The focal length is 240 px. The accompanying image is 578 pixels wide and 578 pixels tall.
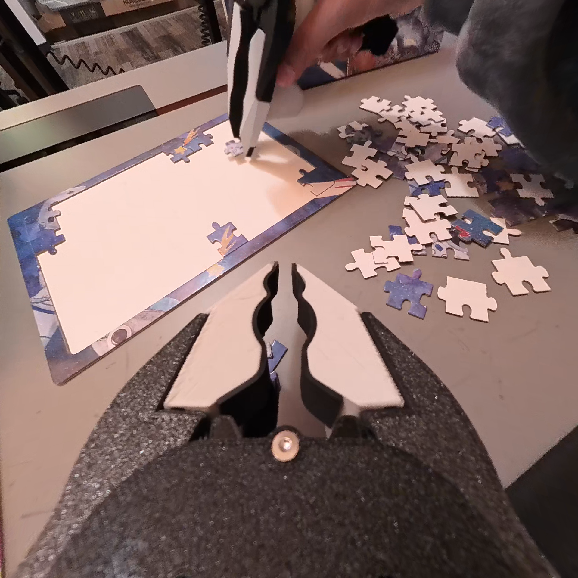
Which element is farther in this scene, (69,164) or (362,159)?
(69,164)

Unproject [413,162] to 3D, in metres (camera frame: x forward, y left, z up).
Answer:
(0.251, -0.129, 0.131)

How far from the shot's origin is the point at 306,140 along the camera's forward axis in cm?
28.4

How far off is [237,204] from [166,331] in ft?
0.450

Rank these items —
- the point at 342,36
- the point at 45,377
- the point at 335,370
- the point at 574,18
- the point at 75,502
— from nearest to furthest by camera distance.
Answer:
the point at 75,502 < the point at 335,370 < the point at 574,18 < the point at 45,377 < the point at 342,36

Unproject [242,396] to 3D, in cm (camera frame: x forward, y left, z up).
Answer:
(6.7, 1.3, -3.0)

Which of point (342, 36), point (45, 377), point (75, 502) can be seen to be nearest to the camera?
point (75, 502)

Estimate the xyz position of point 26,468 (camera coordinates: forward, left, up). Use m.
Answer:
(0.149, 0.161, -0.110)

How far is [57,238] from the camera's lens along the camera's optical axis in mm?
238

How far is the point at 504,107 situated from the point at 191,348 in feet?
0.804

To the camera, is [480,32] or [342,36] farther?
[342,36]

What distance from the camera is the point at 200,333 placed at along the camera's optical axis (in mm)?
86

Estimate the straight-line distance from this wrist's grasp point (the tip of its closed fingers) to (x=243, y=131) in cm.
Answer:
17.6

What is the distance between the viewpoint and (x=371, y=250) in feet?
0.677

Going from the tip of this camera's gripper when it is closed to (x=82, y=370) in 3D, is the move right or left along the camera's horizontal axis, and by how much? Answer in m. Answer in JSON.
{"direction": "left", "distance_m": 0.149}

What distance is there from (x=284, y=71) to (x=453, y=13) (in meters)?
0.127

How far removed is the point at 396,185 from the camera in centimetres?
24.0

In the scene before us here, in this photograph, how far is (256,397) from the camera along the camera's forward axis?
7.1 cm

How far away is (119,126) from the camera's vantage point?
34.0cm

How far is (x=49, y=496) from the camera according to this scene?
0.464ft

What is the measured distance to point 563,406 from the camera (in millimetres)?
143

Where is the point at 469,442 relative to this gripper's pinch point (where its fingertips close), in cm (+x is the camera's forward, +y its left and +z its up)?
(-9.7, -4.2, -5.0)

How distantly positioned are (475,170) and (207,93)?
1.214ft

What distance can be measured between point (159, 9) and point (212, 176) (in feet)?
12.867

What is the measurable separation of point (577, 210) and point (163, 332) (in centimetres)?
35.7

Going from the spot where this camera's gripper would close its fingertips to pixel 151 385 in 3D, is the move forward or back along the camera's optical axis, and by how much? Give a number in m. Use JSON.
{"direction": "back", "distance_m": 0.085}
